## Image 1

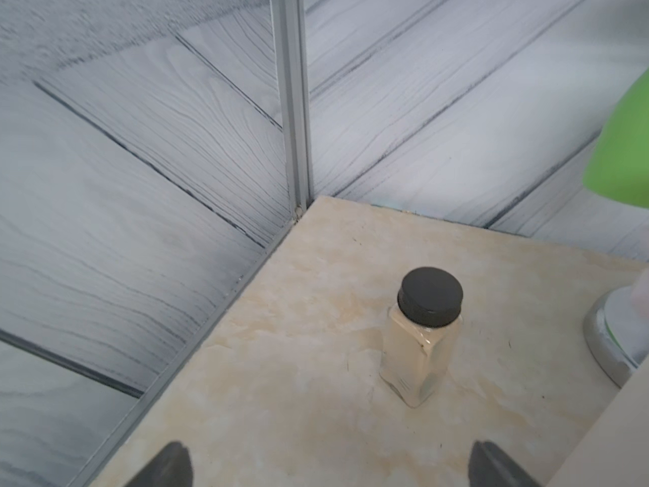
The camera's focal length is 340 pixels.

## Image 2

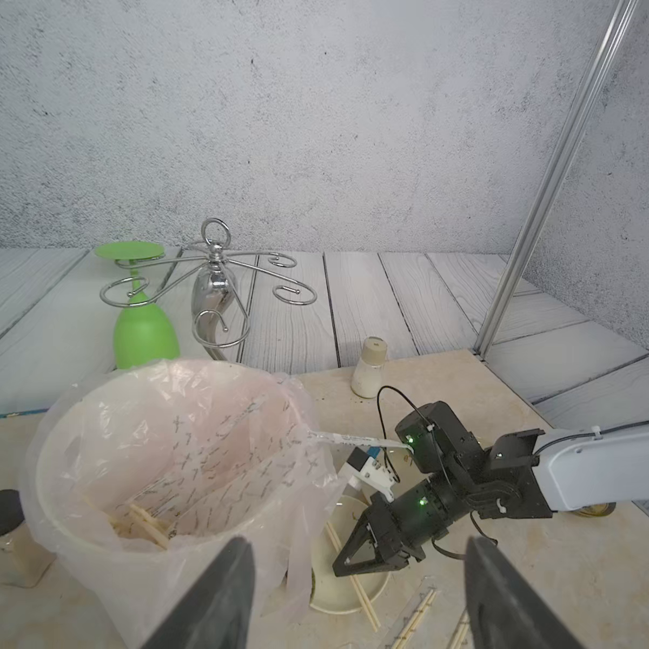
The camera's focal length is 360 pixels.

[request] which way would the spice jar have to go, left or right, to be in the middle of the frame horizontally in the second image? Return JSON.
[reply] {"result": "right"}
